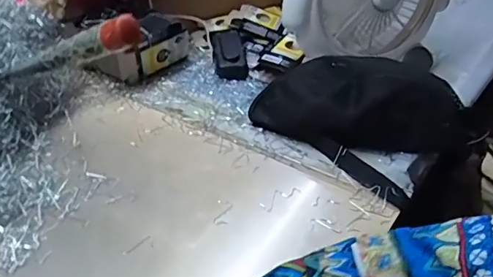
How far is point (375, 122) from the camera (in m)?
0.539
